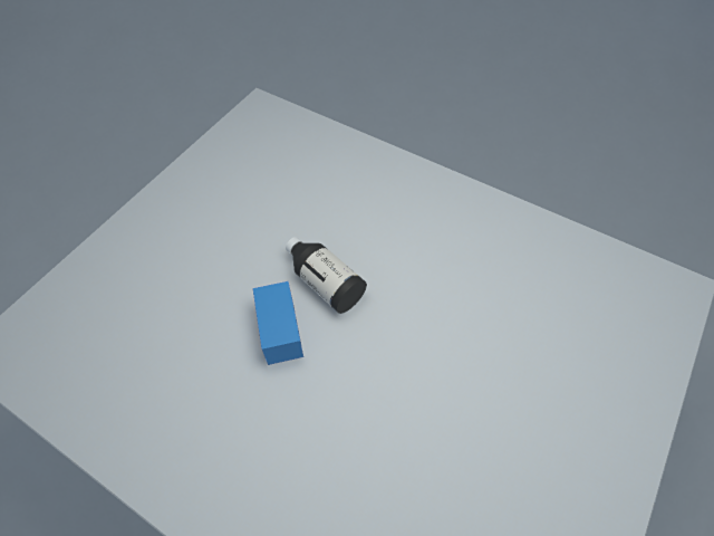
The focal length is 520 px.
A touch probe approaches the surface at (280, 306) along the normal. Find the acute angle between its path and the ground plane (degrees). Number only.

90

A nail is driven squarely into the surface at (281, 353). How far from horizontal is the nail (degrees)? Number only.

0

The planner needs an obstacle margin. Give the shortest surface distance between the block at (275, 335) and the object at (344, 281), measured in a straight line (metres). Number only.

0.029

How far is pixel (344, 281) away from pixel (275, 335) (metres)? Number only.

0.140

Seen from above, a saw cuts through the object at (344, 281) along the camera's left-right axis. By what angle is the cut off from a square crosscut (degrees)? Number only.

43

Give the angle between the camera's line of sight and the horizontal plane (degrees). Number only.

57

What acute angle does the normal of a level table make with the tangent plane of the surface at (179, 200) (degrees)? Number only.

90

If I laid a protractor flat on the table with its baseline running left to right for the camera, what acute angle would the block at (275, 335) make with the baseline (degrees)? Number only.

77

